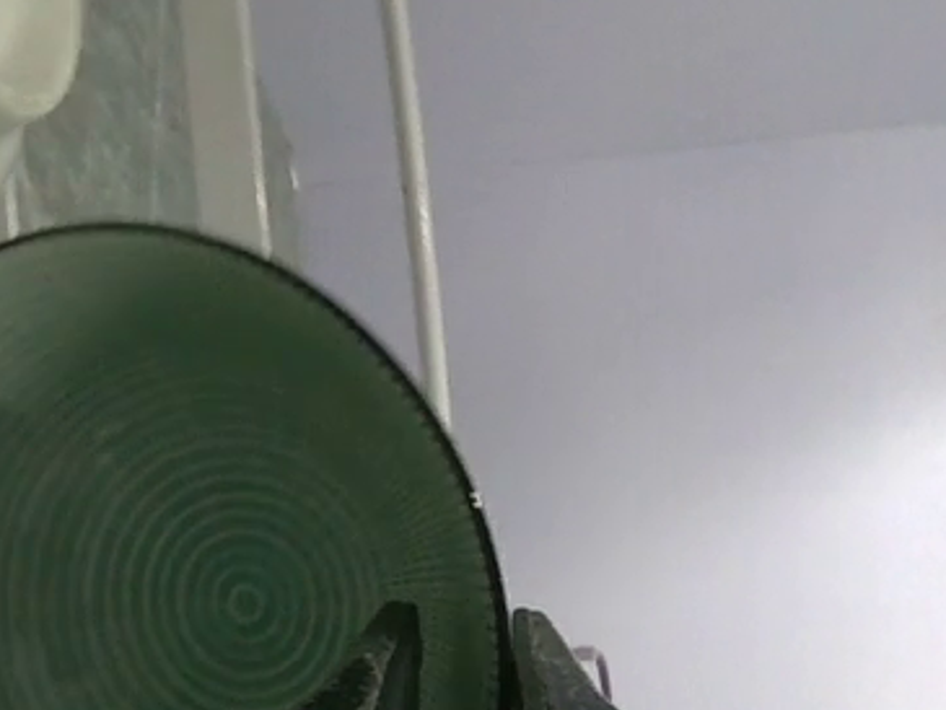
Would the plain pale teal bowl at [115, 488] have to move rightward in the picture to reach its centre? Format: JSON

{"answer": "yes"}

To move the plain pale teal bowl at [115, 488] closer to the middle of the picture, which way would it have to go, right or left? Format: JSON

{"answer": "right"}

